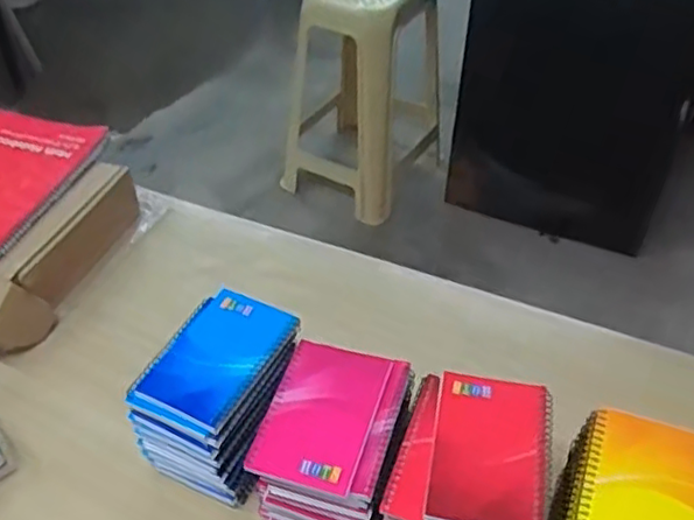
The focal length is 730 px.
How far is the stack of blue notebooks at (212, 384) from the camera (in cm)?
63.8
